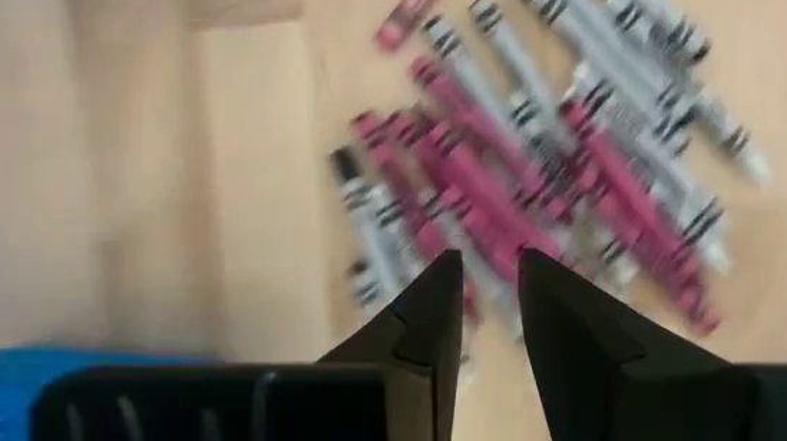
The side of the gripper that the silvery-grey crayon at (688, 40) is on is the right.
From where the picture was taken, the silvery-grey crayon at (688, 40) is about 17cm away.
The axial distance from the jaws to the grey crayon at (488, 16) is 9cm.
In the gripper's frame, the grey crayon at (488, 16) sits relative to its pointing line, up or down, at 5cm up.
